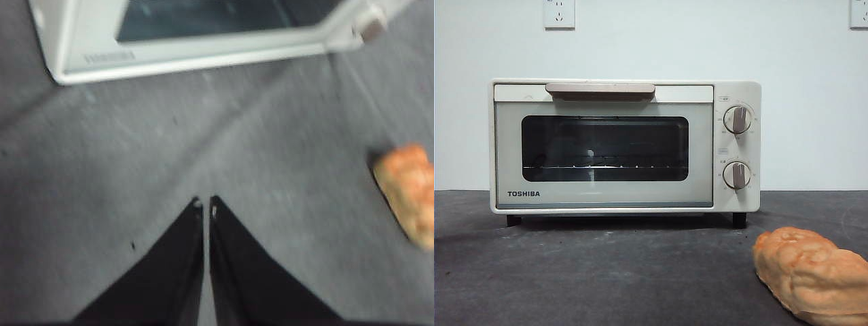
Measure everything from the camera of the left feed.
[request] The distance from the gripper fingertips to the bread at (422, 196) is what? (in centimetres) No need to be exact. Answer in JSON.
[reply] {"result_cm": 35}
